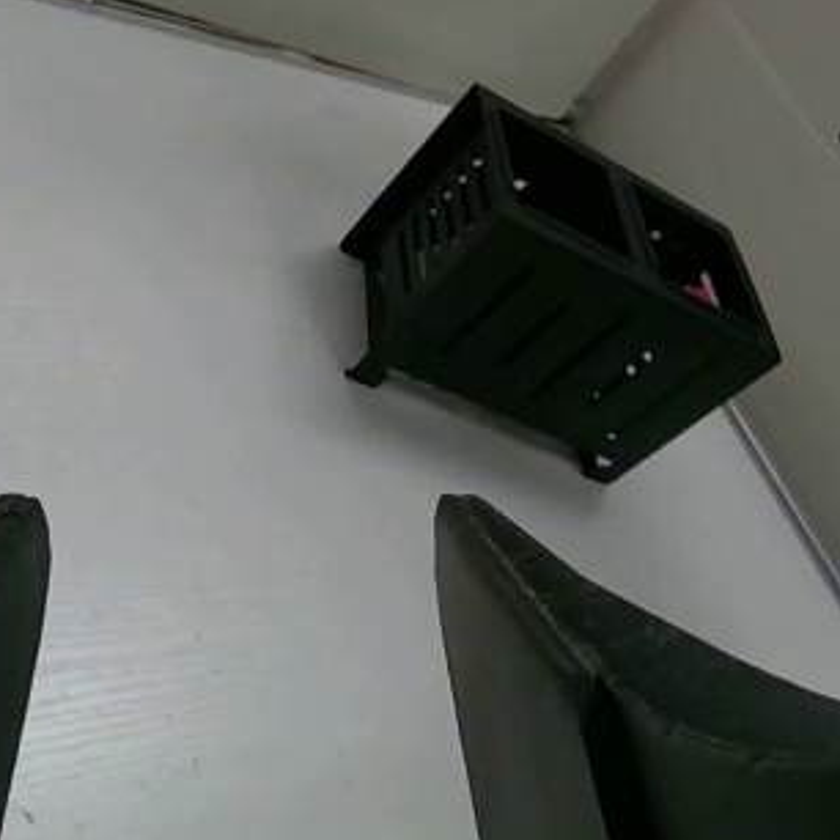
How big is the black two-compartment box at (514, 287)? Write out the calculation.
Actual size: about 21.5 cm
Opposite edges: (374, 203), (715, 408)
Apparent size = sqrt((715 - 374)^2 + (408 - 203)^2) = 398 px
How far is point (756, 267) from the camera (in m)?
0.828
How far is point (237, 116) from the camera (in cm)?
65.3
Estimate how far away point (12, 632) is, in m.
0.130
